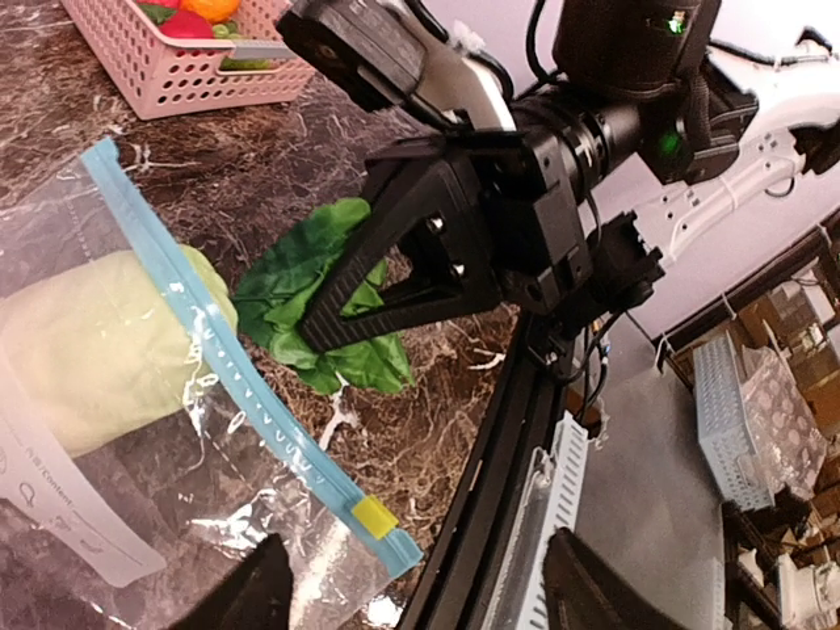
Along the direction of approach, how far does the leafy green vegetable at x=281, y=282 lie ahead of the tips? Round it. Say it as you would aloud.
Nine centimetres
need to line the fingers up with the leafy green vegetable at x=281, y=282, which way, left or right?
Left
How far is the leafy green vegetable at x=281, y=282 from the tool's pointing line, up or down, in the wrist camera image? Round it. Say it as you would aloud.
Up by three centimetres
